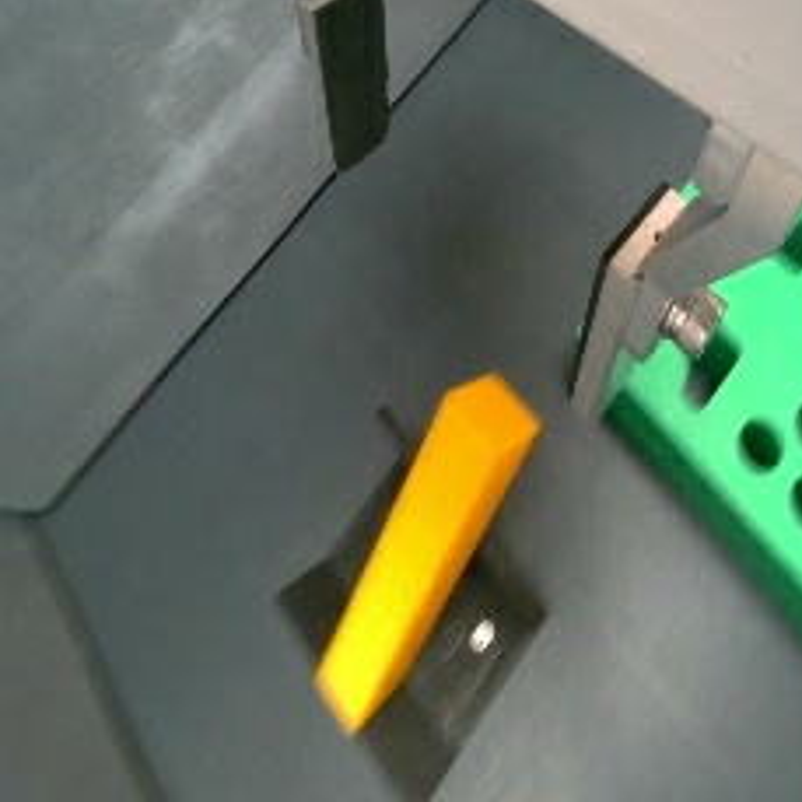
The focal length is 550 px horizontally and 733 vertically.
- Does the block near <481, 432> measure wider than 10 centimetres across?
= No.
